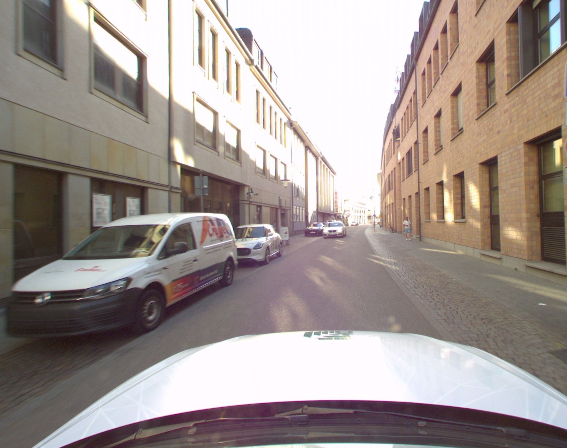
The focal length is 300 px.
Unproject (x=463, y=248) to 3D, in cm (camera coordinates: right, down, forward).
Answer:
(774, 103, 1207)

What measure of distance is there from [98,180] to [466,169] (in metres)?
12.6

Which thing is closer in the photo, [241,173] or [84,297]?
[84,297]

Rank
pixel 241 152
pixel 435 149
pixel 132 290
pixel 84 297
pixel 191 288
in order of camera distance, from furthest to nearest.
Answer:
pixel 241 152 → pixel 435 149 → pixel 191 288 → pixel 132 290 → pixel 84 297

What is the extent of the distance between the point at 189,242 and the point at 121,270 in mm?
1754

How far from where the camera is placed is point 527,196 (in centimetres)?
733

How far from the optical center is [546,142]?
23.5 feet

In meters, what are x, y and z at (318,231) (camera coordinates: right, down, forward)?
(3.72, 0.78, 30.81)

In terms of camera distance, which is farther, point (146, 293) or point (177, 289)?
point (177, 289)

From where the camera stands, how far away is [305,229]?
38138 millimetres

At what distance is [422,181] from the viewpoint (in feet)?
63.1

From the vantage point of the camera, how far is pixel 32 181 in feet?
23.6

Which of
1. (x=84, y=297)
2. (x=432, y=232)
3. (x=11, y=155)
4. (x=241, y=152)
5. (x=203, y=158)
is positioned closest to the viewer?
(x=84, y=297)

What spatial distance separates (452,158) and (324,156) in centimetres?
3744

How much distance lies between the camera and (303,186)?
3685 centimetres

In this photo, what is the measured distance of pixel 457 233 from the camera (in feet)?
42.0

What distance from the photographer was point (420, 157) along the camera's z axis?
19.8m

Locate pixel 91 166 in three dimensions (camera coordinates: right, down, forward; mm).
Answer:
(-4858, -1467, 8535)

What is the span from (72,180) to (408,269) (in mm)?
9126

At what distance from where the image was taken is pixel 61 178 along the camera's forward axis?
25.7 feet

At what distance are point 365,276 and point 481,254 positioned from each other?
5691mm

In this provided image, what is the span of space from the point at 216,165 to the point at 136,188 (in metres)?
5.87

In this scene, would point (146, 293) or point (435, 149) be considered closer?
point (146, 293)
